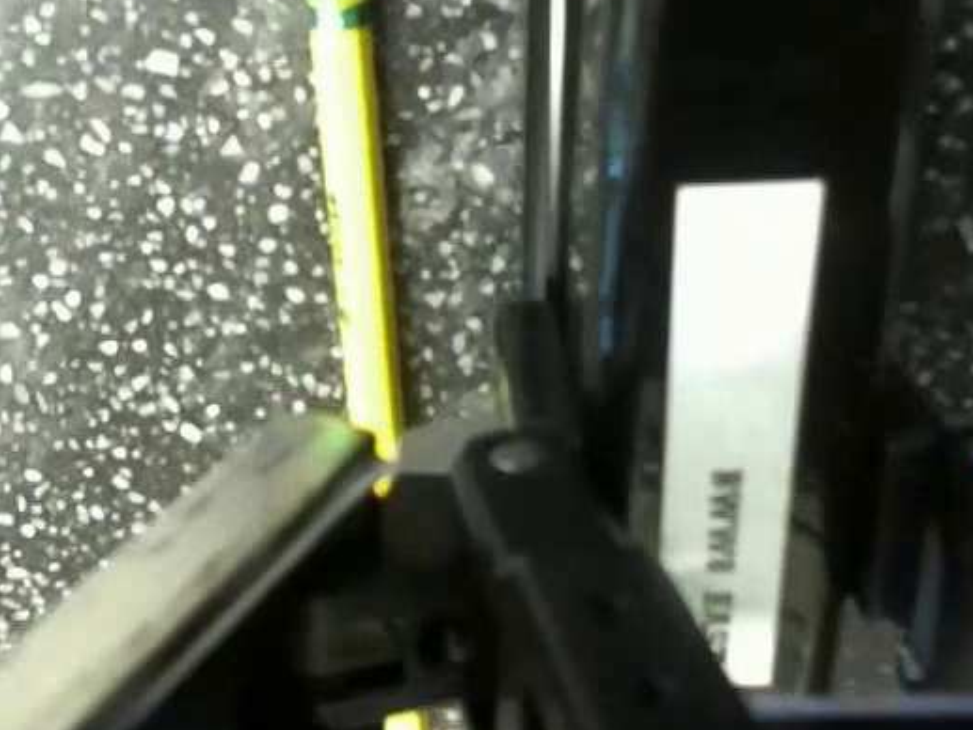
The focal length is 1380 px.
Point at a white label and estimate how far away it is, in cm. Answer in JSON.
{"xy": [744, 224], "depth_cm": 12.1}
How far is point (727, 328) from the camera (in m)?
0.12
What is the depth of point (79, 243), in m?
0.18
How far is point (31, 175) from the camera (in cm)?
17.9
